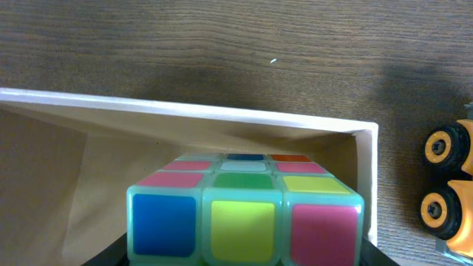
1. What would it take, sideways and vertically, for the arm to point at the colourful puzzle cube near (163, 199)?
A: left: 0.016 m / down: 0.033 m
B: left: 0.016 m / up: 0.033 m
B
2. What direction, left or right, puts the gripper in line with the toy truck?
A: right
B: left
A
